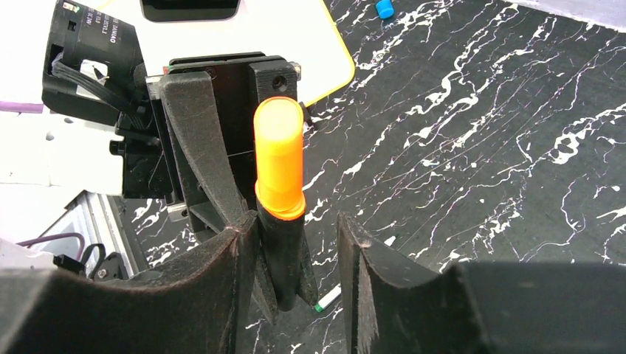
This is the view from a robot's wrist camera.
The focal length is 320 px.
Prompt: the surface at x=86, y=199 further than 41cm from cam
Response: yes

